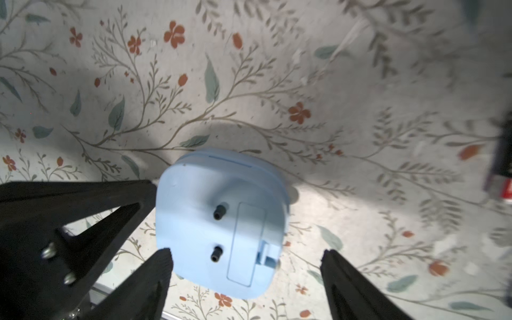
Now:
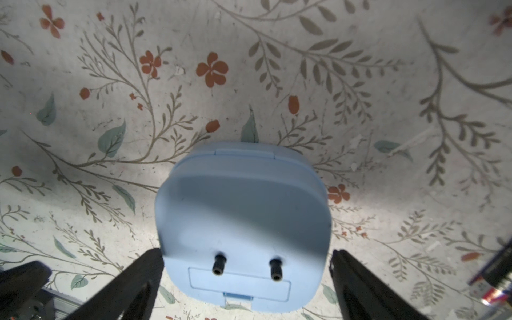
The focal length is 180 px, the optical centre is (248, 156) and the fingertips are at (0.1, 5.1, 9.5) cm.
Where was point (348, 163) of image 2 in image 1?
[297, 78]
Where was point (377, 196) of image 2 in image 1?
[336, 106]
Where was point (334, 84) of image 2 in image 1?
[263, 12]
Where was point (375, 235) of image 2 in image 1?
[351, 150]
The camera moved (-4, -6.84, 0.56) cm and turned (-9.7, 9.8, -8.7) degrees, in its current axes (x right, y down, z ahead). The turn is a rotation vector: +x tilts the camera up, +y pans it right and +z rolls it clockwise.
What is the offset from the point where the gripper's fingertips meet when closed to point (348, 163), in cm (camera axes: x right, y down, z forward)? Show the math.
Same point in image 1: (297, 78)
Lens distortion: small
Corrected for the turn = (297, 78) rotated by (9.7, -9.8, 8.7) degrees = (282, 49)
Shift in y = 49 − 163 = -114 px
Pixels from centre = 49 − 156 = -107 px
Depth = (focal length × move down − pixels from centre × move ahead) ÷ shift = (180 × (-6.84) − (-107) × 0.56) ÷ (-114) = (-1231.2 − (-59.92)) ÷ (-114) = -1171.28 ÷ (-114) = 10.3 cm
Right of the camera = (x − centre x) × depth ÷ focal length = (348 − 248) × 10.3 ÷ 180 = 5.7 cm
Down from the camera = (y − centre y) × depth ÷ focal length = (163 − 156) × 10.3 ÷ 180 = 0.4 cm
Offset = (right, down, depth) − fingertips = (5.7, 0.4, 10.3) − (0.1, 5.1, 9.5) = (5.6, -4.7, 0.8) cm
Between the fingers? no
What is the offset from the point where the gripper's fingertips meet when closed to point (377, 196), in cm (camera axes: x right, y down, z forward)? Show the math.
Same point in image 1: (336, 106)
Lens distortion: small
Corrected for the turn = (336, 106) rotated by (9.7, -9.8, 8.7) degrees = (313, 88)
Shift in y = 88 − 196 = -108 px
Pixels from centre = 88 − 156 = -68 px
Depth = (focal length × move down − pixels from centre × move ahead) ÷ shift = (180 × (-6.84) − (-68) × 0.56) ÷ (-108) = (-1231.2 − (-38.08)) ÷ (-108) = -1193.12 ÷ (-108) = 11.0 cm
Right of the camera = (x − centre x) × depth ÷ focal length = (377 − 248) × 11.0 ÷ 180 = 7.9 cm
Down from the camera = (y − centre y) × depth ÷ focal length = (196 − 156) × 11.0 ÷ 180 = 2.4 cm
Offset = (right, down, depth) − fingertips = (7.9, 2.4, 11.0) − (0.1, 5.1, 9.5) = (7.8, -2.7, 1.5) cm
Between the fingers? no
